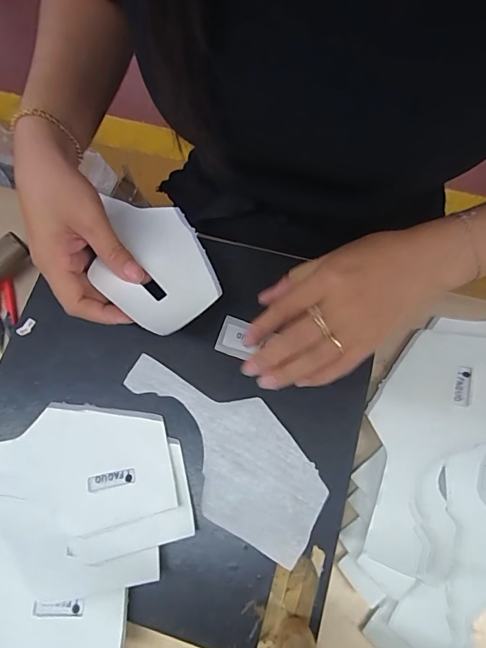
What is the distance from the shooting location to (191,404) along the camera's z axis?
33.7 centimetres

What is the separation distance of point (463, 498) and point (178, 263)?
0.917 ft

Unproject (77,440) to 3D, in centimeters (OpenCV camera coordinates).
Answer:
(-13.0, 9.2, 32.6)

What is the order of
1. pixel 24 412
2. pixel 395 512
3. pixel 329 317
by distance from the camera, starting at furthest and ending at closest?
1. pixel 24 412
2. pixel 395 512
3. pixel 329 317

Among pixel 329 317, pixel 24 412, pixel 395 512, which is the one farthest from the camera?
pixel 24 412

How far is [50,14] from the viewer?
330 mm

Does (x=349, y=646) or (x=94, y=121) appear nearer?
(x=349, y=646)

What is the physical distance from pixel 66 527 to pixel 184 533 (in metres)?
0.086

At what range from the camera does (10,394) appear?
34.6 centimetres

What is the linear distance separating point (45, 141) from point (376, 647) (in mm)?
433

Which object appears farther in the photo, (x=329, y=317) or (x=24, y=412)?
(x=24, y=412)

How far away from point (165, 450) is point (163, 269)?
0.143 m

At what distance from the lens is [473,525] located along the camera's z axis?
0.294 metres

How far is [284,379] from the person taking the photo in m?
0.299

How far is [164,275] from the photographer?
32.9 cm

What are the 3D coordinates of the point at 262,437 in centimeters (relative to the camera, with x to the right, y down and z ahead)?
(1.5, 8.8, 32.0)

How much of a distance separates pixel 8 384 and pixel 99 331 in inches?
3.36

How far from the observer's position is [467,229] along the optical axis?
0.937 ft

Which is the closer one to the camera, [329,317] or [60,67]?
[329,317]

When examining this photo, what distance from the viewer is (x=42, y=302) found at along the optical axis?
1.211 feet

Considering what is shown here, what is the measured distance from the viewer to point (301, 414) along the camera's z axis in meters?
0.325

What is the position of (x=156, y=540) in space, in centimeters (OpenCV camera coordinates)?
(-6.3, 15.6, 29.8)

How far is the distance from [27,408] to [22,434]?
0.022 meters
